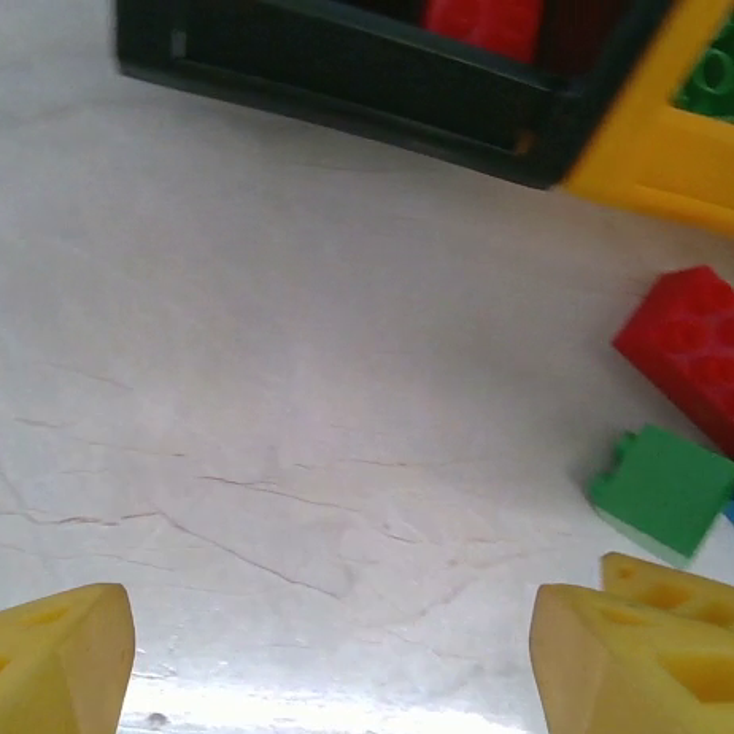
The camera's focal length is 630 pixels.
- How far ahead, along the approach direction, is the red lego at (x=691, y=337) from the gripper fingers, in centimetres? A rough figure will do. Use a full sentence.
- Depth-wise, along the approach, the red lego at (x=691, y=337) lies in front of the fingers by 11 cm.
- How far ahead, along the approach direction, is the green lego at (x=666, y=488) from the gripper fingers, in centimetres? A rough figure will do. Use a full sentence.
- Depth-wise, along the approach, the green lego at (x=666, y=488) lies in front of the fingers by 8 cm.
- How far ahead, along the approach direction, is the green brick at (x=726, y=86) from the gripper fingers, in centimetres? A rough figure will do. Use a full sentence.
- Depth-wise, along the approach, the green brick at (x=726, y=86) lies in front of the fingers by 14 cm.
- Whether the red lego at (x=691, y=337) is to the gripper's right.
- yes
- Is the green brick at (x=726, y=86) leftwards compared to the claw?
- no
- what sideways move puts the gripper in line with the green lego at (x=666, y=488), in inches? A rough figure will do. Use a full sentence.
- The side-to-side move that centers the gripper on the green lego at (x=666, y=488) is 4 in right.
